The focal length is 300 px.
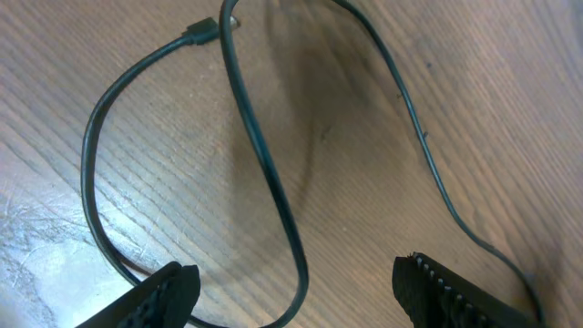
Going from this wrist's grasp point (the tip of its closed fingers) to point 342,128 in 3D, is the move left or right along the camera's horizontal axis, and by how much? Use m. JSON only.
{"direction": "right", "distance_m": 0.037}

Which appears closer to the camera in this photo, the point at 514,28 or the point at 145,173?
the point at 145,173

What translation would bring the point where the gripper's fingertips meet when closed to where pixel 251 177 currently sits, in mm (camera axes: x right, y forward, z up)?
(-28, 111, 26)

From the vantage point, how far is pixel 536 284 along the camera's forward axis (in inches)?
11.55

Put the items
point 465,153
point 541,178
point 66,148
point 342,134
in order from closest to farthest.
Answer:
1. point 66,148
2. point 342,134
3. point 465,153
4. point 541,178

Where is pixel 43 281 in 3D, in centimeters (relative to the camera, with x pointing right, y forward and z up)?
(-14.7, 17.2, -6.8)

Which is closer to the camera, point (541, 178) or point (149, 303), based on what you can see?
point (149, 303)

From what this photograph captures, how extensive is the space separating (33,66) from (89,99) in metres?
0.033

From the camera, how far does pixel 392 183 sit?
0.240 meters

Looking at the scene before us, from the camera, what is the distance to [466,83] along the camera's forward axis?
0.258 meters

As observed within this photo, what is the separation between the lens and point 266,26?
8.06 inches

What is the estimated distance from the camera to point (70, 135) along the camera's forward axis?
0.568ft

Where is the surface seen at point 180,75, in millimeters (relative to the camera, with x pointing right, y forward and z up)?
(-73, 190, 59)

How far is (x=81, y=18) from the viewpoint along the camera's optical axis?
0.566ft

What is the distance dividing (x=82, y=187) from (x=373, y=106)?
0.206 meters

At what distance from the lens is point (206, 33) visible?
0.192 metres

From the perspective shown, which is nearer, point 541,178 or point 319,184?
point 319,184

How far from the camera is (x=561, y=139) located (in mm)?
297

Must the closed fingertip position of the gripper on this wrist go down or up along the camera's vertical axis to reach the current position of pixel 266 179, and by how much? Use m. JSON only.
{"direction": "up", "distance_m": 0.024}

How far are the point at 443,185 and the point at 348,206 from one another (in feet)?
0.298

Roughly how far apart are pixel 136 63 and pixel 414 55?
20.8 centimetres

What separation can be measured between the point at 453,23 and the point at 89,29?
0.895 ft

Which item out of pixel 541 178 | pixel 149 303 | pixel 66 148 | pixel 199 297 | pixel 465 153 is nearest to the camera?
pixel 149 303

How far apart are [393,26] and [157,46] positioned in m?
0.176

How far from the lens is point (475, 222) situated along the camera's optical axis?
26.7 cm

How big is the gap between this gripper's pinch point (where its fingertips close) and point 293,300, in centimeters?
13.9

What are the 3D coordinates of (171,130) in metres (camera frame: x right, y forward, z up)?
(-0.078, 0.189, 0.023)
